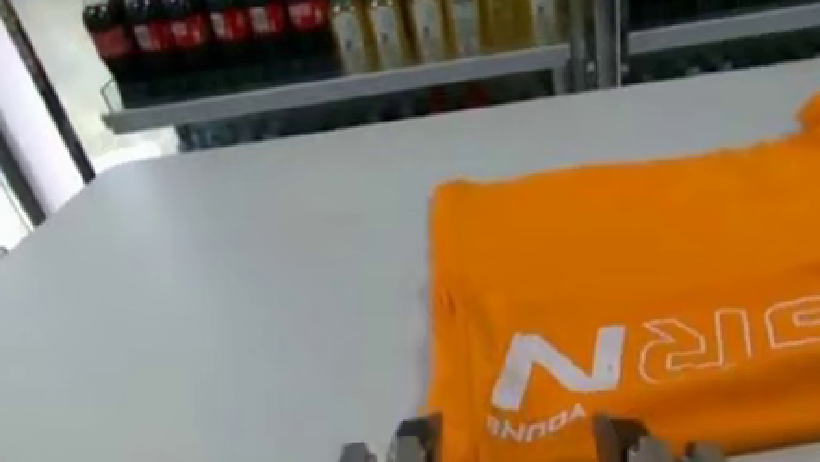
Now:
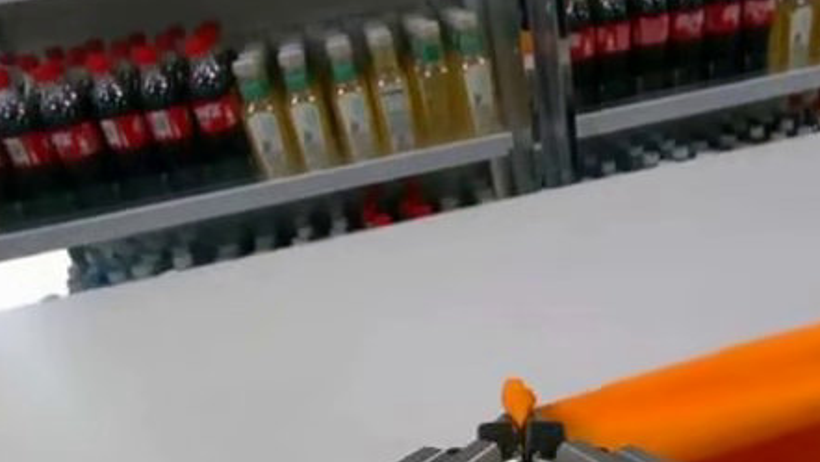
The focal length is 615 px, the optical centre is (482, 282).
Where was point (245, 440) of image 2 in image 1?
[324, 244]
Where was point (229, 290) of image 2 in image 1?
[315, 153]
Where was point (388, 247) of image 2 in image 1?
[437, 130]
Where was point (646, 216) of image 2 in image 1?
[646, 118]
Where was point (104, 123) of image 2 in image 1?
[213, 16]
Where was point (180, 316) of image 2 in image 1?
[280, 169]
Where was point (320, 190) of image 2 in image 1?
[392, 87]
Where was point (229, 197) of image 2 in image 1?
[314, 89]
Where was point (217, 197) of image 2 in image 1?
[305, 88]
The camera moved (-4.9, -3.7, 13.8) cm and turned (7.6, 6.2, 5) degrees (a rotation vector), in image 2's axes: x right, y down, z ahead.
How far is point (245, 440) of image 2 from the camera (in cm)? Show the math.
In image 1: (324, 244)
Lens distortion: small
Corrected for the turn = (324, 244) rotated by (-7.6, -6.2, -5) degrees = (251, 343)
Shift in y = 343 - 440 = -97 px
Pixels from centre = 343 - 282 = 61 px
Depth = (focal length × move down - pixels from centre × move ahead) / shift = (615 × (-3.7) - 61 × 13.8) / (-97) = (-2275.5 - 841.8) / (-97) = -3117.3 / (-97) = 32.1 cm
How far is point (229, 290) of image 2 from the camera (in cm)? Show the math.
In image 1: (315, 153)
Lens distortion: small
Corrected for the turn = (315, 153) rotated by (-7.6, -6.2, -5) degrees = (237, 251)
Shift in y = 251 - 290 = -39 px
Pixels from centre = 251 - 282 = -31 px
Depth = (focal length × move down - pixels from centre × move ahead) / shift = (615 × (-3.7) - (-31) × 13.8) / (-39) = (-2275.5 - (-427.8)) / (-39) = -1847.7 / (-39) = 47.4 cm
